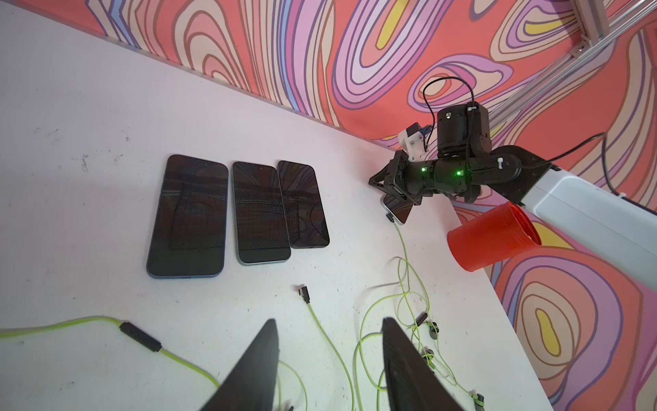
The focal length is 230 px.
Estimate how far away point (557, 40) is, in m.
0.54
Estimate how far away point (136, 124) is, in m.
0.30
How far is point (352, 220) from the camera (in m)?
0.43
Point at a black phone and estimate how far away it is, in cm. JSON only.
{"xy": [263, 243], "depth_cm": 30.5}
